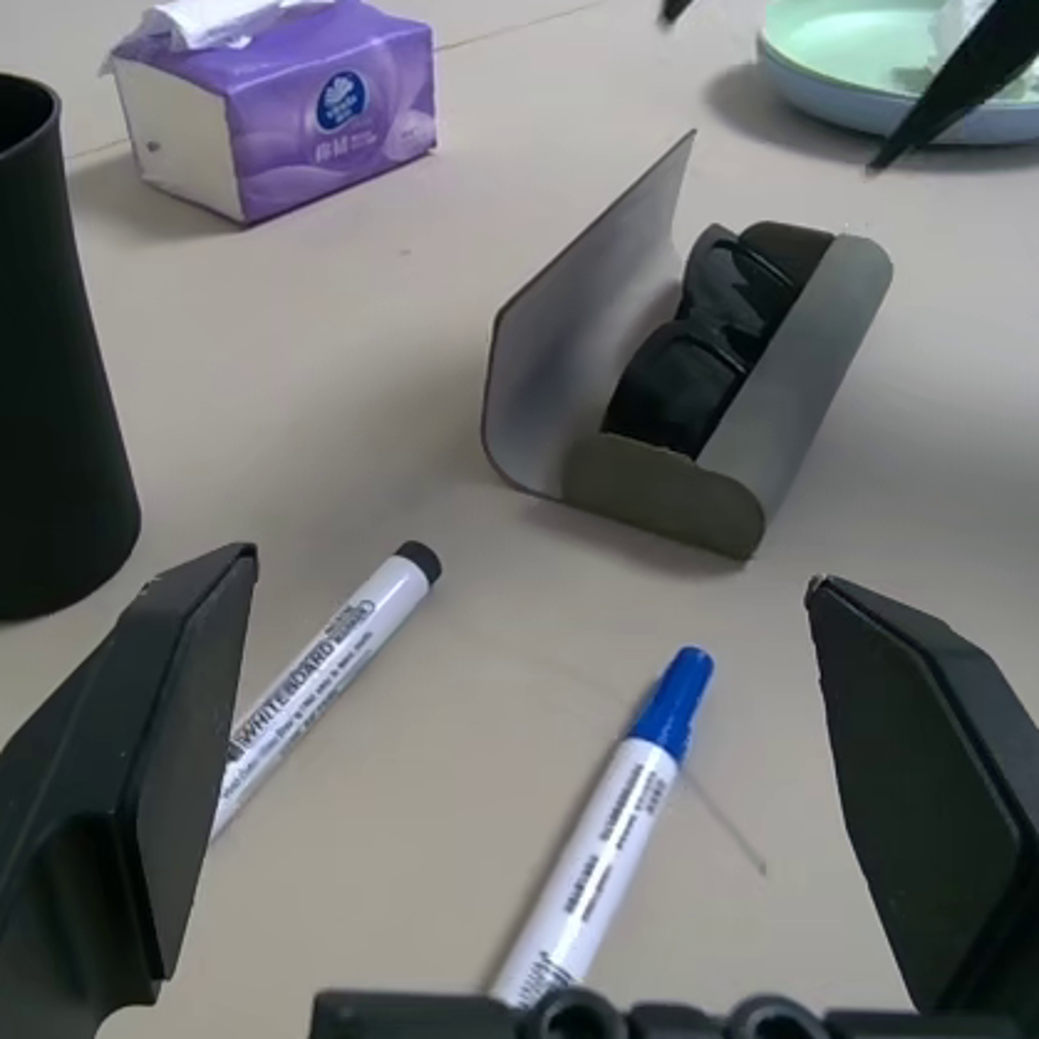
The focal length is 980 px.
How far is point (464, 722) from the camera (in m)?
0.234
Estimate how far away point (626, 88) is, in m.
0.560
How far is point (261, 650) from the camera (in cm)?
25.5
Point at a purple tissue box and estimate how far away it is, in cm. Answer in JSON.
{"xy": [288, 107], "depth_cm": 42.1}
